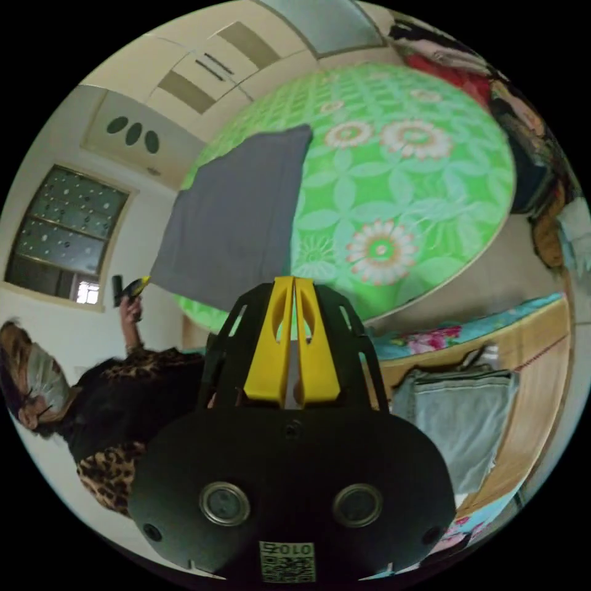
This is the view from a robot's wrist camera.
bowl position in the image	not visible
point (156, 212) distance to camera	62.5 inches
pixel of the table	(400, 184)
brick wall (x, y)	not visible
